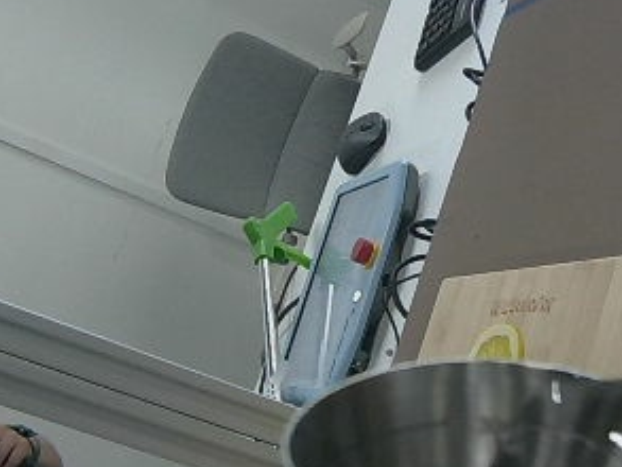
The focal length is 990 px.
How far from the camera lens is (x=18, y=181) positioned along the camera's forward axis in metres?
2.565

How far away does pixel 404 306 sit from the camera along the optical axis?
102.6 centimetres

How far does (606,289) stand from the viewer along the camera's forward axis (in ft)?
1.667

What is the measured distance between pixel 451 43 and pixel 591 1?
1.774 feet

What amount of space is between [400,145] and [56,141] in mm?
1542

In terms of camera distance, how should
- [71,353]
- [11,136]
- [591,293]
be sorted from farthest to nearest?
[11,136] > [71,353] > [591,293]

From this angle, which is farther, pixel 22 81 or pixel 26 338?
pixel 22 81

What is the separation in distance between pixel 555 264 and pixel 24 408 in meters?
0.348

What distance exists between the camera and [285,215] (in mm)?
1417

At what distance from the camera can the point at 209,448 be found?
26.75 inches

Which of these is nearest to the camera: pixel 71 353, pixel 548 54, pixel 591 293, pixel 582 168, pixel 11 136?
pixel 591 293

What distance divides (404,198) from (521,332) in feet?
1.799

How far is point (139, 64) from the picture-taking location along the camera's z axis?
2.708 m

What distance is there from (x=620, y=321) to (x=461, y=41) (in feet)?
2.551

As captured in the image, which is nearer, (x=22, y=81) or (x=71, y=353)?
(x=71, y=353)

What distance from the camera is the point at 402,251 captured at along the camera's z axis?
1.087 meters

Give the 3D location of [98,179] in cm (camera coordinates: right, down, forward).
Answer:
(-54.7, -14.0, 262.6)

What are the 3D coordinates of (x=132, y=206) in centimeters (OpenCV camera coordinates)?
(-46.6, -7.0, 265.3)

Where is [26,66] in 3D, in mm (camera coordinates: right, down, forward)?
(-723, -426, 2607)

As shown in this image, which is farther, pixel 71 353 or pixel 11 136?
pixel 11 136

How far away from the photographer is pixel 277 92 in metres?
2.406

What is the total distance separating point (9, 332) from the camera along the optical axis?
2.123 ft

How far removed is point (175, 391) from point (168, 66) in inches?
84.78
